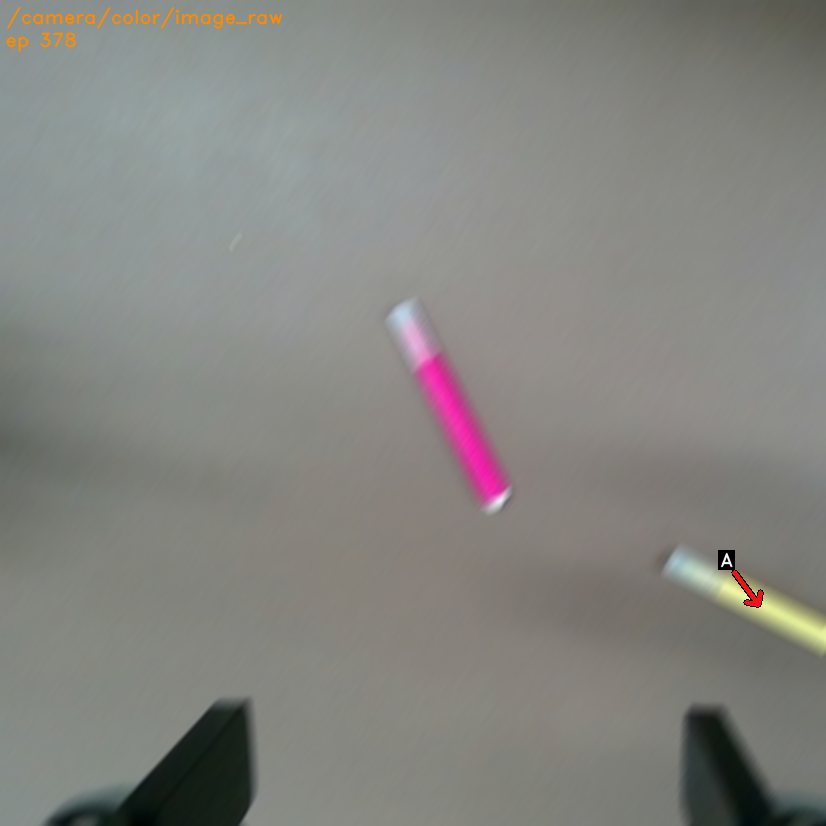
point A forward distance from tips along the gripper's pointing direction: 293 mm
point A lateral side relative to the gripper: Right
